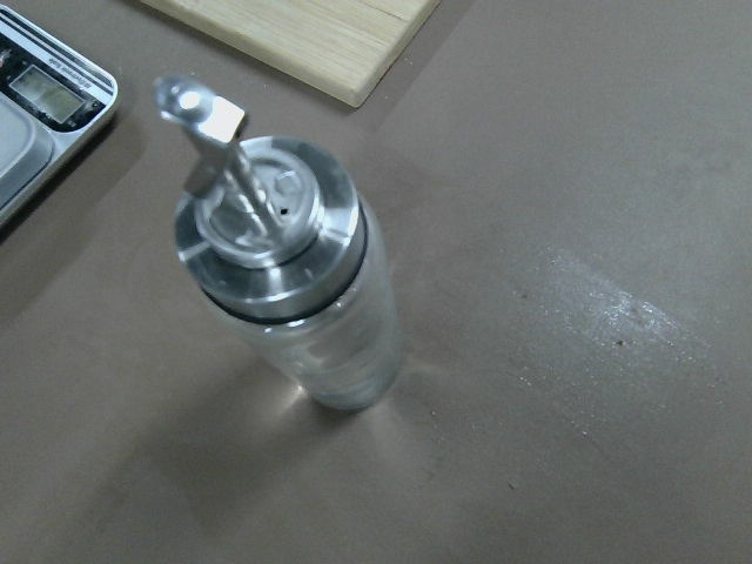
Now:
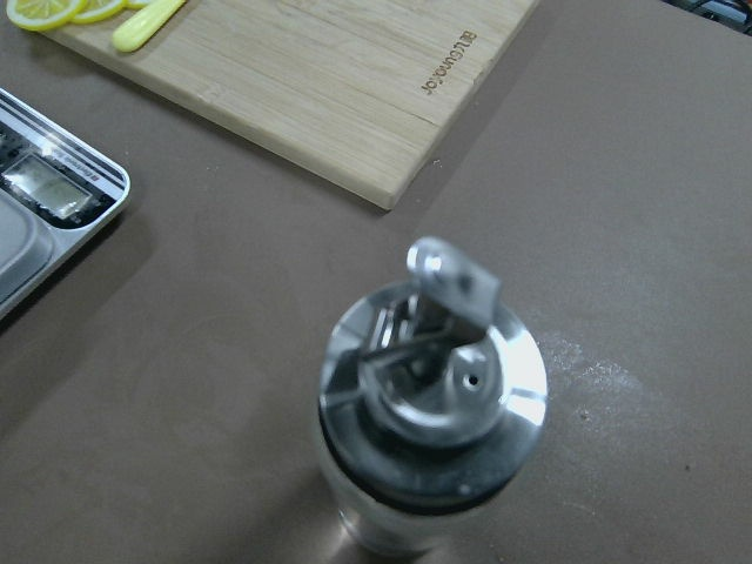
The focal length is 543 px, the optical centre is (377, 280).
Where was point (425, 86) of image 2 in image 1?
out of view
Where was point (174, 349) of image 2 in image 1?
[160, 237]
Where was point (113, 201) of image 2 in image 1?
[103, 106]
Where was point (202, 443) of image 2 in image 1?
[183, 315]
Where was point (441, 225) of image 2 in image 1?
[405, 120]
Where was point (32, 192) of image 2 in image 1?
[35, 100]
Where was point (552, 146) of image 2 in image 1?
[525, 37]
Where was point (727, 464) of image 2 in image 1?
[658, 339]
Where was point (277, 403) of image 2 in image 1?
hidden
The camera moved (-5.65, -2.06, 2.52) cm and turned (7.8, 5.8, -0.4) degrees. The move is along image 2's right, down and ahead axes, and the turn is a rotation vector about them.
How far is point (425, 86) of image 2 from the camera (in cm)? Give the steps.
Same point in image 1: out of view, so can't triangulate
Depth by eye ~ 36.3 cm
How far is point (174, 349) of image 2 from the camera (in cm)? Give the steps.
Same point in image 1: (160, 237)
Lens distortion: small
With the camera's turn undone = (160, 237) rotated by (-7.8, -5.8, 0.4) degrees = (94, 309)
Disparity in x = 94 - 174 = -80 px
Pixels from centre = 94 - 377 = -283 px
Depth = (focal length * move right - pixels from centre * move ahead) / disparity = (543 * (-5.65) - (-283) * 2.52) / (-80) = (-3067.95 - (-713.16)) / (-80) = -2354.79 / (-80) = 29.4 cm
